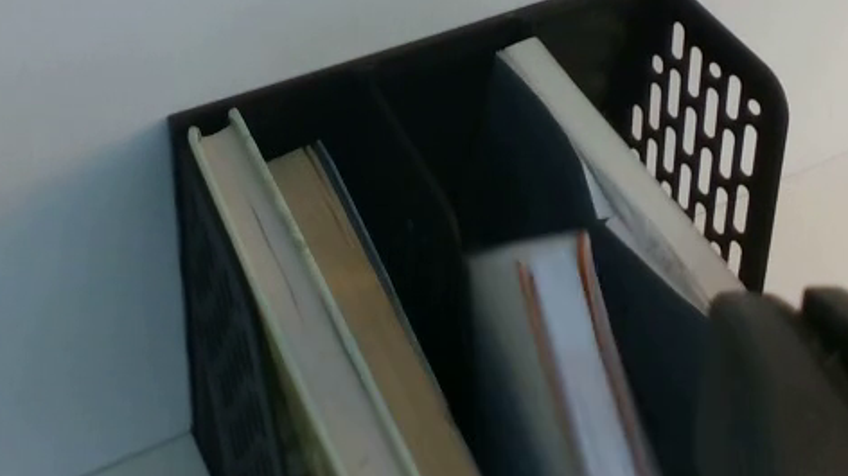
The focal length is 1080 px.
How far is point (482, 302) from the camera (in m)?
0.414
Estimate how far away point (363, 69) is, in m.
0.432
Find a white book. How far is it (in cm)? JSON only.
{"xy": [365, 457], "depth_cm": 33.0}
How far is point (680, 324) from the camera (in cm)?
38.9
